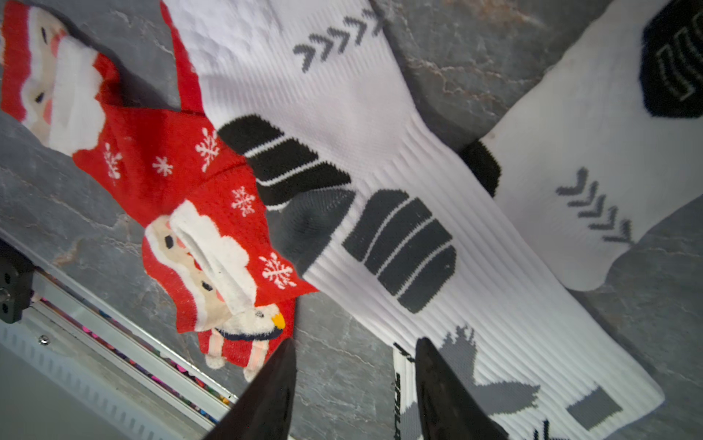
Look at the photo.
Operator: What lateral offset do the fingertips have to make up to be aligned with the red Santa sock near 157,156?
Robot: 12.3 centimeters left
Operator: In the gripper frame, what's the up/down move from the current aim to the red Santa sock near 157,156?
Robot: 4.9 centimeters up
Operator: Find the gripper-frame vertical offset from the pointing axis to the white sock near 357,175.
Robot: 5.2 centimeters up
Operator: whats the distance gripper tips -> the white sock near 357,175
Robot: 7.0 centimeters
